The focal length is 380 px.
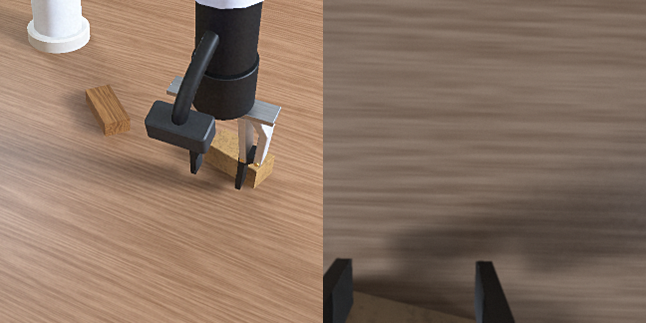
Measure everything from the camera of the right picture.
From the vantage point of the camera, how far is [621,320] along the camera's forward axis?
0.169 meters

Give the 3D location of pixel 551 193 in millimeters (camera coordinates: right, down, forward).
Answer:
(25, 12, 146)

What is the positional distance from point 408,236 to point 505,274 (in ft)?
0.140

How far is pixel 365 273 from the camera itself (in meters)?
0.150

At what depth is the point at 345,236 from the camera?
0.143 metres

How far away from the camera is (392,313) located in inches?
5.80

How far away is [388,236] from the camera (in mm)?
145

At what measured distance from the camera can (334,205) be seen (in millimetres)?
138

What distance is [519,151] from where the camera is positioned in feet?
0.457

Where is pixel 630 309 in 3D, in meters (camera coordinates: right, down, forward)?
(0.061, 0.063, 0.168)

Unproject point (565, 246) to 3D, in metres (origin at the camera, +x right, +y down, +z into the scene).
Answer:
(0.032, 0.034, 0.154)

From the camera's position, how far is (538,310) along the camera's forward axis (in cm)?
16.4

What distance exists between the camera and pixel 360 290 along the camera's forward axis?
0.498 ft
